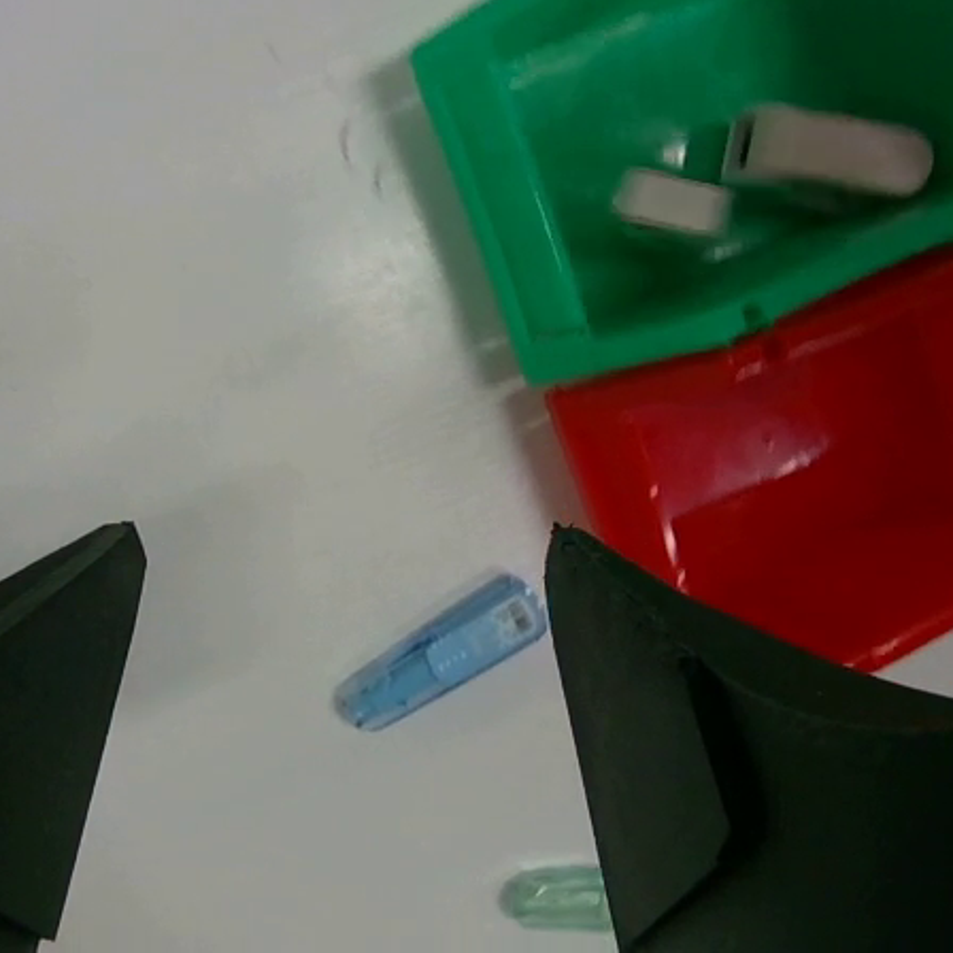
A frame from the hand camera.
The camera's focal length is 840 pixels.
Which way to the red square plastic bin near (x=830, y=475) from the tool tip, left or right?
right
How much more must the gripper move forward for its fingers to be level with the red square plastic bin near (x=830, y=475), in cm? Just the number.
12.9
